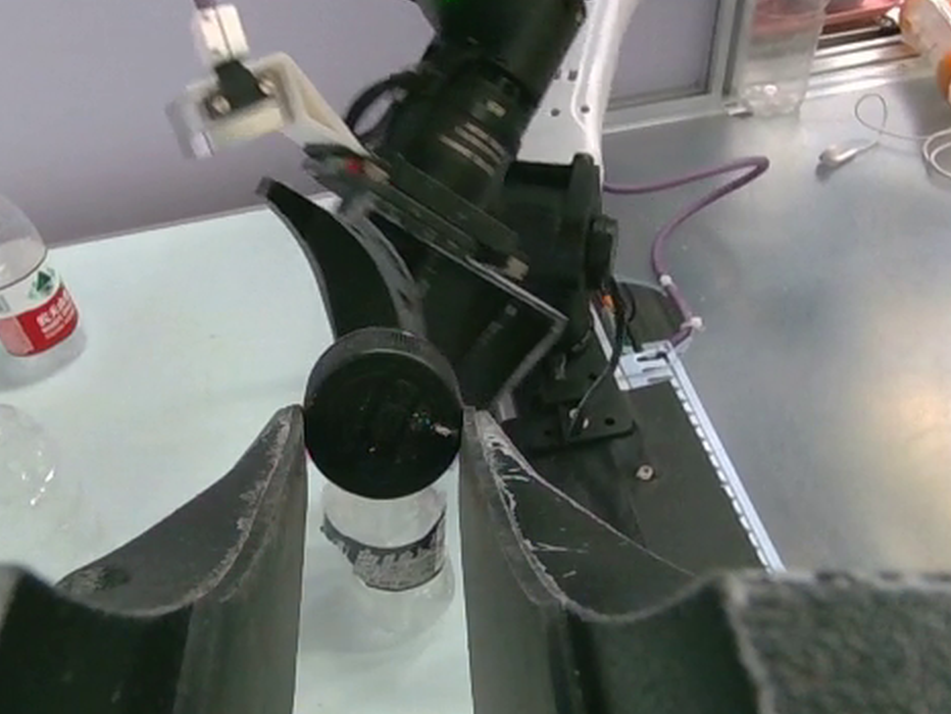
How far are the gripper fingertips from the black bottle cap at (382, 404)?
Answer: 1.1 cm
